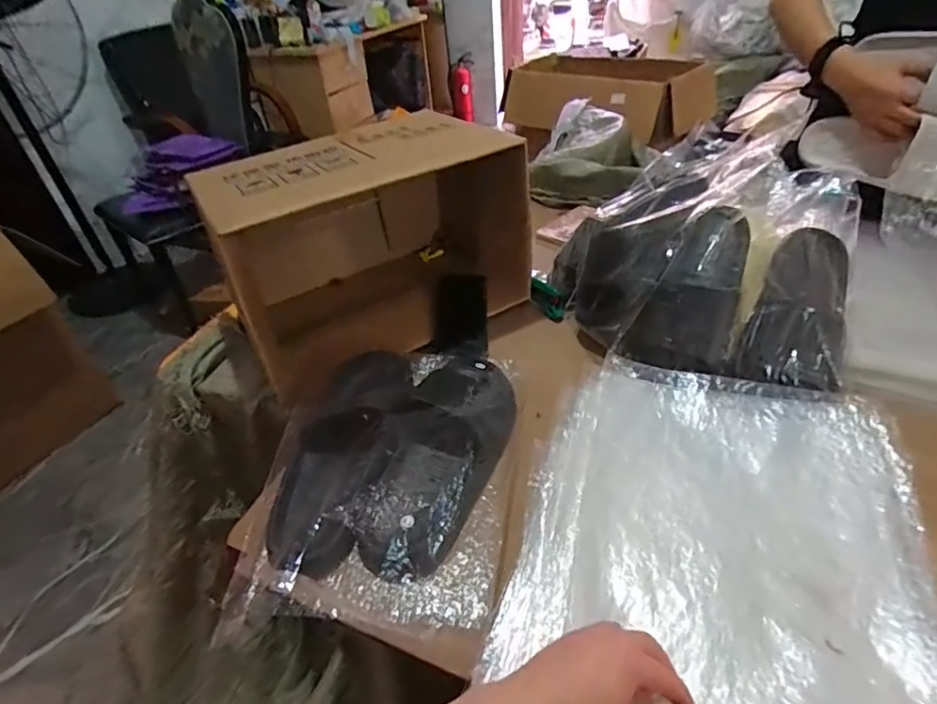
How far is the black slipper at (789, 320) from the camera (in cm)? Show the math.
Edges: (798, 228), (797, 387)
Physical size across the view ≈ 19.3 cm
Size in the image = √((798 - 797)² + (387 - 228)²) = 159 px
Focal length ≈ 520 px
Depth = focal length × physical size / size in the image = 520 × 19.3 / 159 = 63.1 cm
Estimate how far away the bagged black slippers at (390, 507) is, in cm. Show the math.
Edges: (390, 352), (390, 620)
Physical size across the view ≈ 29.4 cm
Size in the image = 620 - 352 = 268 px
Depth = focal length × physical size / size in the image = 520 × 29.4 / 268 = 57.0 cm
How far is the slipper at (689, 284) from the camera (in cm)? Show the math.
Edges: (712, 208), (673, 370)
Physical size across the view ≈ 21.4 cm
Size in the image = √((712 - 673)² + (370 - 208)²) = 167 px
Depth = focal length × physical size / size in the image = 520 × 21.4 / 167 = 66.6 cm
